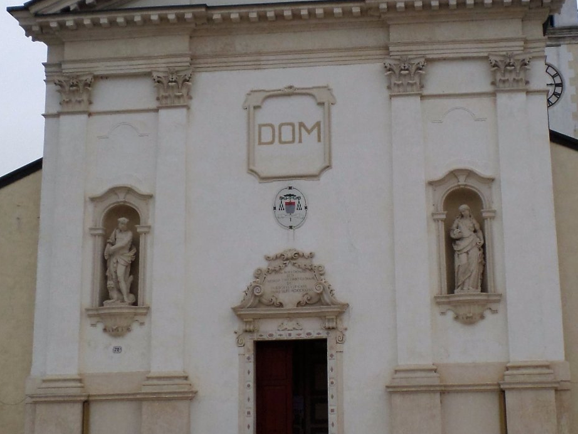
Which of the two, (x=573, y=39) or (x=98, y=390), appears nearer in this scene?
(x=98, y=390)

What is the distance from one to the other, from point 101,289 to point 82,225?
136cm

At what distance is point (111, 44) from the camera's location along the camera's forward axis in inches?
809

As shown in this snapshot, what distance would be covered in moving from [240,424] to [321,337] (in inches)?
88.8

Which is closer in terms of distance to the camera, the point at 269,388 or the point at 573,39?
the point at 269,388

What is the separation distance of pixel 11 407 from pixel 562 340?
35.9 feet

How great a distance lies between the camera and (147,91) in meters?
20.4

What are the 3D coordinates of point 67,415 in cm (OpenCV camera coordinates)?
(-421, 377, 1896)

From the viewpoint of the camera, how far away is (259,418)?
19.0 metres

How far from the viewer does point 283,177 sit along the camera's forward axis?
1952 cm

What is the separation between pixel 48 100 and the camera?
68.0 ft

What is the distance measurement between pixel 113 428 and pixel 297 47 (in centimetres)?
842

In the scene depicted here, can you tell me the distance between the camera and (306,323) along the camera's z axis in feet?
62.0

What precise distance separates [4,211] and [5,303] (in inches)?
77.7

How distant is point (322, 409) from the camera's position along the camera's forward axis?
20562mm

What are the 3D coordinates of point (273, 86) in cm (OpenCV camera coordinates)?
(-32, -269, 2003)

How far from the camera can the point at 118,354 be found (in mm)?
19359

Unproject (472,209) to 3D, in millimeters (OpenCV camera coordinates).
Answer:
(3685, -161, 19270)

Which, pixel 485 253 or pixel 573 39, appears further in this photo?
pixel 573 39

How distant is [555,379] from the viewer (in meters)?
17.9

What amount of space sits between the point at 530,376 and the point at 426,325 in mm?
2131
